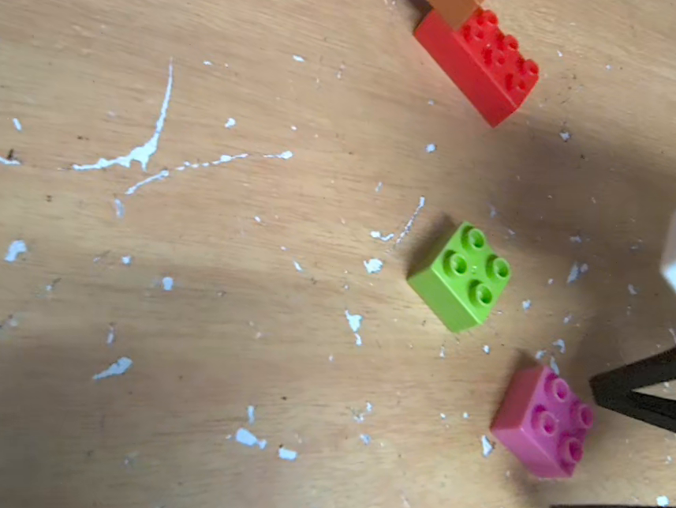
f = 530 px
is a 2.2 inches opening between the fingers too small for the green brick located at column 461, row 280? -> No.
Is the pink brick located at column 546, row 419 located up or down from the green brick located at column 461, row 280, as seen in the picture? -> Down.
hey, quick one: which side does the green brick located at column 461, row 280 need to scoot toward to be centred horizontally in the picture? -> Left.
